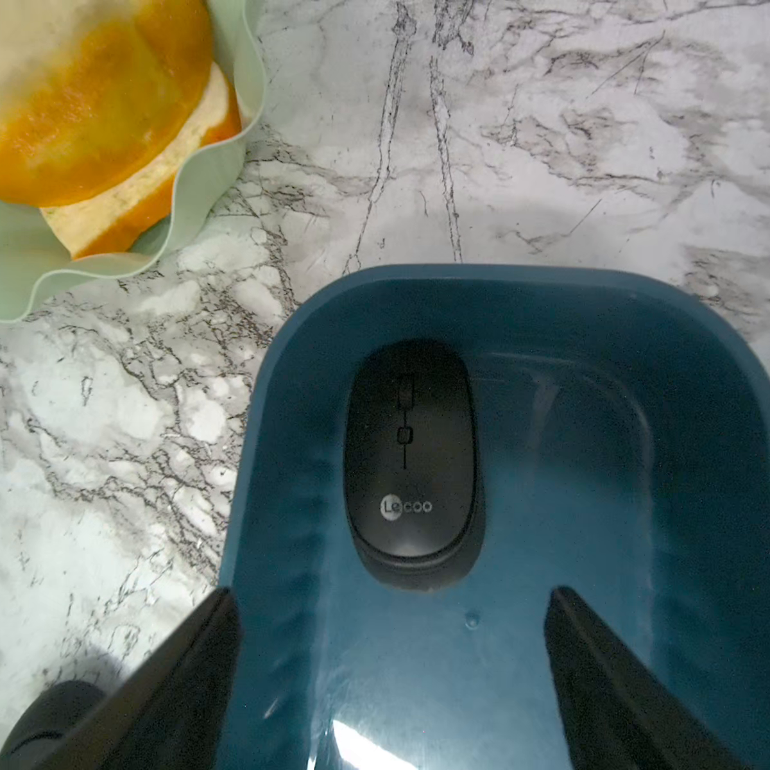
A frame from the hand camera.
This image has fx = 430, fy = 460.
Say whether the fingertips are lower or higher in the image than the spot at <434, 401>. Lower.
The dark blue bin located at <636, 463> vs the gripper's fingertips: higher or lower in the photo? Higher.
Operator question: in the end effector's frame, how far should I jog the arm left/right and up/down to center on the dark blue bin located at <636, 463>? Right: 9.9 cm, down: 2.4 cm.
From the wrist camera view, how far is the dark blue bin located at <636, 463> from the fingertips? 13.4 cm.
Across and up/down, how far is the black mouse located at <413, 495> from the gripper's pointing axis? Right: 0.5 cm, down: 2.5 cm.
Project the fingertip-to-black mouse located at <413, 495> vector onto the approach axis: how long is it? 6.8 cm.
